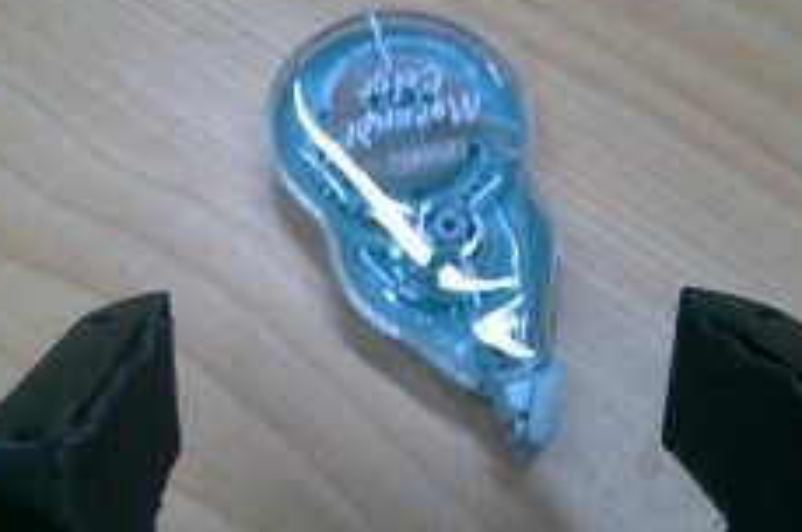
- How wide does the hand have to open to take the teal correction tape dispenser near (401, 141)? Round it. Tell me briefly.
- Best guess: 4 cm.
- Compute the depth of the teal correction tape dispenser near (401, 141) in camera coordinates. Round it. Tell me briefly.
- It's about 14 cm away.
